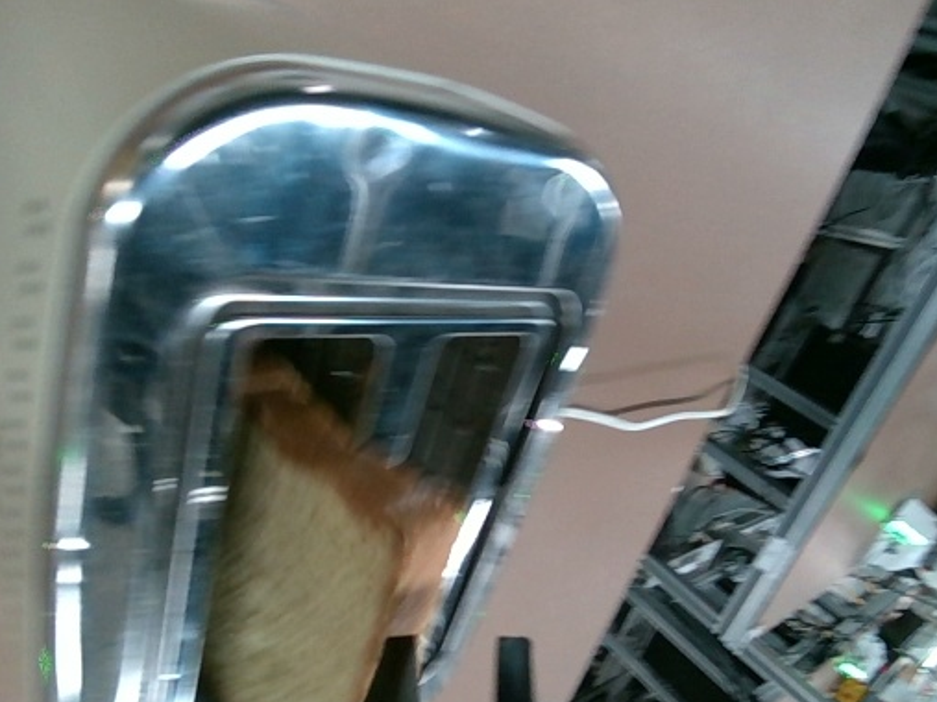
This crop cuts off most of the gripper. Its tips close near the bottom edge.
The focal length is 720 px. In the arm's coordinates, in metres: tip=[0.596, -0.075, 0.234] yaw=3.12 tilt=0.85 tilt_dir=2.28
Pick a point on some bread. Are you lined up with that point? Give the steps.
Bread: at (307, 590)
Going straight down, the gripper lands at: (418, 624)
Offset right in the image ≈ -0.017 m
Offset up in the image ≈ 0.005 m
Image right, in the arm's axes = (cos(yaw), sin(yaw)) = (cos(3.12), sin(3.12)) = (-1.000, 0.022)
Image up, in the arm's axes = (-sin(yaw), cos(yaw)) = (-0.022, -1.000)
Move = offset right × image right + offset up × image up = -0.017 × (-1.000, 0.022) + 0.005 × (-0.022, -1.000) = (0.017, -0.005) m
Goal = tip + move = (0.596, -0.075) + (0.017, -0.005) = (0.613, -0.080) m
Distance to move = √(0.017² + (-0.005)²) = 0.018 m
Lined up (within 0.02 m)? 0.018 < 0.02, so yes
